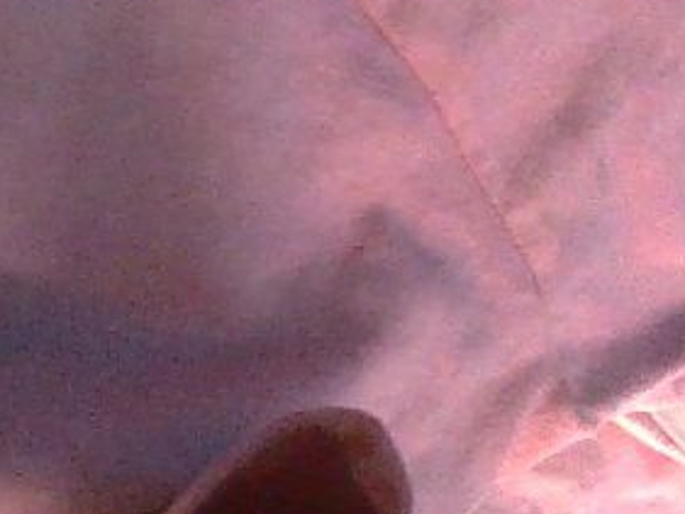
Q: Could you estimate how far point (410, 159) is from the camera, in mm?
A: Somewhere near 184 mm.
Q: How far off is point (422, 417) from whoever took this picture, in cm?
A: Point (422, 417) sits about 20.1 cm away.
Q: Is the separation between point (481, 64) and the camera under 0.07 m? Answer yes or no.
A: no
